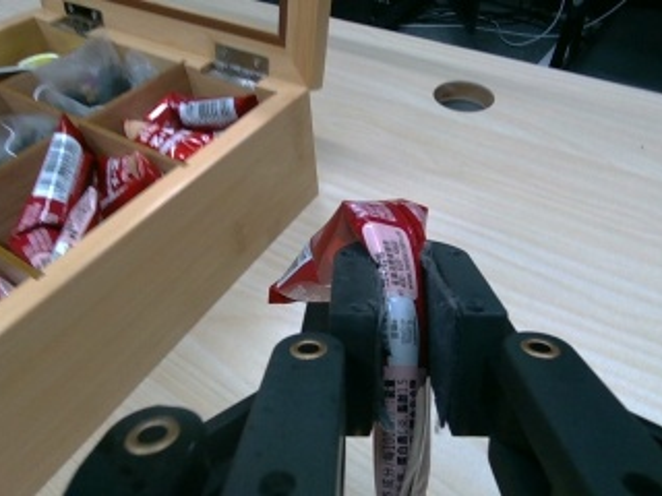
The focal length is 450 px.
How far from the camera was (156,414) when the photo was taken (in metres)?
0.058

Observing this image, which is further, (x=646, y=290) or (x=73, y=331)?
(x=646, y=290)

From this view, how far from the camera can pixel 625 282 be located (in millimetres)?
232

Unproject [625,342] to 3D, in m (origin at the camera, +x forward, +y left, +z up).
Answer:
(0.208, -0.143, -0.046)

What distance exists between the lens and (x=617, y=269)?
0.780 feet

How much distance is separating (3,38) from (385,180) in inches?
10.48

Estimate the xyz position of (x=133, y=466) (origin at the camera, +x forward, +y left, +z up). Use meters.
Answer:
(0.052, 0.022, -0.025)

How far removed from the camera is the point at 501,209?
275 millimetres

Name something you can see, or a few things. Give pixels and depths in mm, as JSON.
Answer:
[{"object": "red packet", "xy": [387, 259], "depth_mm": 88}]

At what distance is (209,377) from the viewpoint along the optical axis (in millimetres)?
211

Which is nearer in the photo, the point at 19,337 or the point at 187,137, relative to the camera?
the point at 19,337

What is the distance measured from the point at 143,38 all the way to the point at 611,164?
31.9 cm

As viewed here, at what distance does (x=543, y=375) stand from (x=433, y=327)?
2.4 cm

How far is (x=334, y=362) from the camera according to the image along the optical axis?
6.5cm

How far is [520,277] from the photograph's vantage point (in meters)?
0.239

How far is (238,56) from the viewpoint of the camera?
9.94 inches

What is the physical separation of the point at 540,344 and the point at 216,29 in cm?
25.1

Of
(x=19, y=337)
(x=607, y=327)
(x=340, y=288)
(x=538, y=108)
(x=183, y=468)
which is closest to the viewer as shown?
(x=183, y=468)
